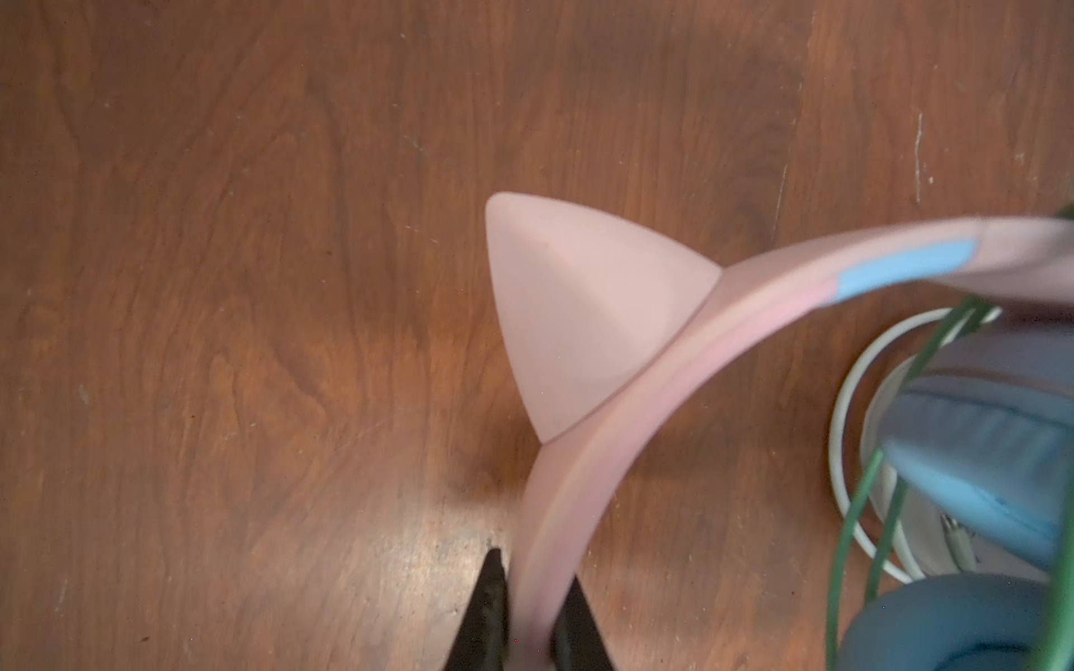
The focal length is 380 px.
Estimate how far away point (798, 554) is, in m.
0.243
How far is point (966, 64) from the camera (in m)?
0.248
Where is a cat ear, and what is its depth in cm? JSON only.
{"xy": [598, 287], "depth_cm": 6.8}
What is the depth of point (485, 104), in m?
0.181
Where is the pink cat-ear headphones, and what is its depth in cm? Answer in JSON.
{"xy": [624, 317], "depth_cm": 6.5}
